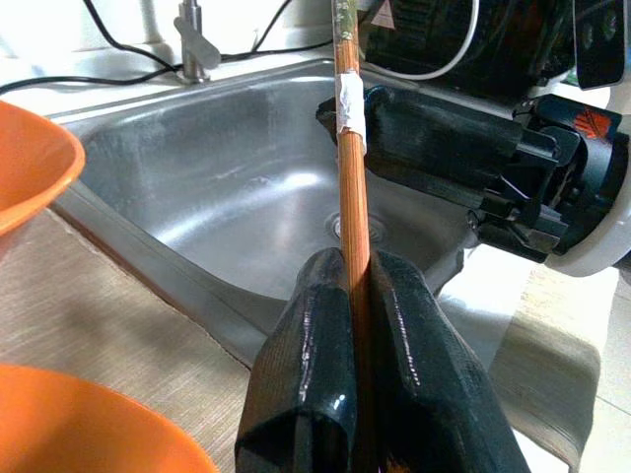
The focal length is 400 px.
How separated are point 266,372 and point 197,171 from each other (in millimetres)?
497

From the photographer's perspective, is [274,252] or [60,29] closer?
[60,29]

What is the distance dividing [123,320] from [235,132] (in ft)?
1.28

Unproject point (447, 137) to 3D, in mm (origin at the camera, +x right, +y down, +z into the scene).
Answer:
(44, -35, 138)

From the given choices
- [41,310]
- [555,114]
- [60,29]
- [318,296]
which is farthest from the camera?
[60,29]

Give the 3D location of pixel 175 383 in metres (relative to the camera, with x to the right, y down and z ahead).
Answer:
(-0.065, 0.065, 0.180)

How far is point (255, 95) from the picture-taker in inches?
21.64

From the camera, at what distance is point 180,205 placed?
0.52 m

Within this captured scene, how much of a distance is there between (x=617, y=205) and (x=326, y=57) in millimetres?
623

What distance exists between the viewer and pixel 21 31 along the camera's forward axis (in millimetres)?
397

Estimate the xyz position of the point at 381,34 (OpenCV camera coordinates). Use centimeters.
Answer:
(9.9, -33.1, 64.5)

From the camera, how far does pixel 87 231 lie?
262mm

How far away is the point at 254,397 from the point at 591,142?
5.91 inches

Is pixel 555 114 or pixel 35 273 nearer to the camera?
pixel 555 114

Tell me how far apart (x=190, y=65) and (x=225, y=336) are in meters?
0.40

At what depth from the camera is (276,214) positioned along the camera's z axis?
61.4 cm

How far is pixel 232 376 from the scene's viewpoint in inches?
7.31

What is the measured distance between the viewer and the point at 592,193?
14.7cm

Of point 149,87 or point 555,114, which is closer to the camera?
point 555,114

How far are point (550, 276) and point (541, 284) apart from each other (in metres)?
0.01

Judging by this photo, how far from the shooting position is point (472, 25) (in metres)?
0.51

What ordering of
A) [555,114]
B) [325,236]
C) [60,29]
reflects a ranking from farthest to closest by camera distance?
[325,236]
[60,29]
[555,114]

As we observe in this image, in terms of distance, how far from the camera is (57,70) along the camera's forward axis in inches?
16.87
